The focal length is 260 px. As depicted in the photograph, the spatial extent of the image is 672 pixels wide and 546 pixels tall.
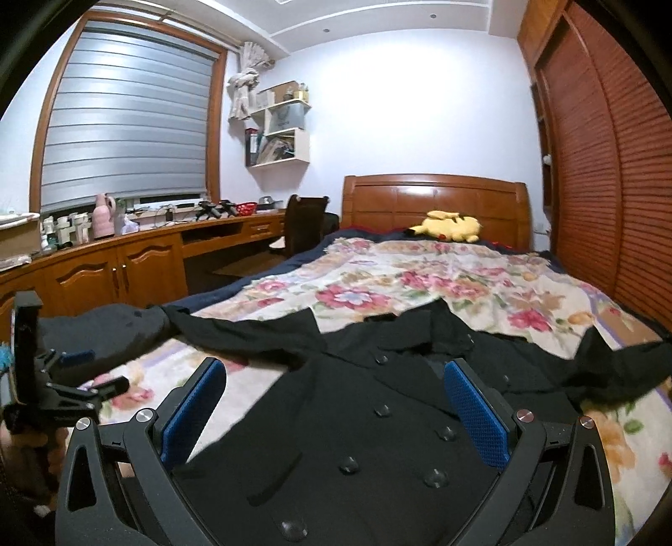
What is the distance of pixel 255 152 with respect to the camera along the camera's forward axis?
1974 mm

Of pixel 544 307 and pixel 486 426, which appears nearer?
pixel 486 426

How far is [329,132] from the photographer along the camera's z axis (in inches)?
74.49

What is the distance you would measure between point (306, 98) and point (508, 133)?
1609 mm

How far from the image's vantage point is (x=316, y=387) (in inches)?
11.18

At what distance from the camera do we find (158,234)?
43.29 inches

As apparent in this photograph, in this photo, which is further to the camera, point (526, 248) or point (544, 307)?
point (526, 248)

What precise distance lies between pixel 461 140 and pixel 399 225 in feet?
2.673

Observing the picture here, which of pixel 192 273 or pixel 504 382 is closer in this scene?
pixel 504 382

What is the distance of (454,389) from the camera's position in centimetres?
9.7

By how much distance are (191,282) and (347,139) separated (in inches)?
59.95

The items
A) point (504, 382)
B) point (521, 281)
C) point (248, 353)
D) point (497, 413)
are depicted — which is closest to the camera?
point (497, 413)

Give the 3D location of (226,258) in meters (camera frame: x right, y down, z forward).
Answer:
(-0.625, -0.178, 1.633)

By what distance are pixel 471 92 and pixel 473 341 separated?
2.032 meters

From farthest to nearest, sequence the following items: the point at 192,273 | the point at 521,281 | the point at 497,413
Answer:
the point at 192,273
the point at 521,281
the point at 497,413

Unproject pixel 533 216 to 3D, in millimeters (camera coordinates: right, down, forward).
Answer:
(1464, -494, 1420)

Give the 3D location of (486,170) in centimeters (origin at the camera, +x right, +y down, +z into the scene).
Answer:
(112.8, -81.2, 150.5)

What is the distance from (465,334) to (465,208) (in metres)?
1.485

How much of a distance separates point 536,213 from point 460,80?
1140 millimetres

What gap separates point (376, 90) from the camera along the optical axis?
1661 millimetres

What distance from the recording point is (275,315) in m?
0.526

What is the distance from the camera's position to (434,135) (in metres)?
1.597

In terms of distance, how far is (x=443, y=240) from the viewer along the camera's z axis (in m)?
1.485
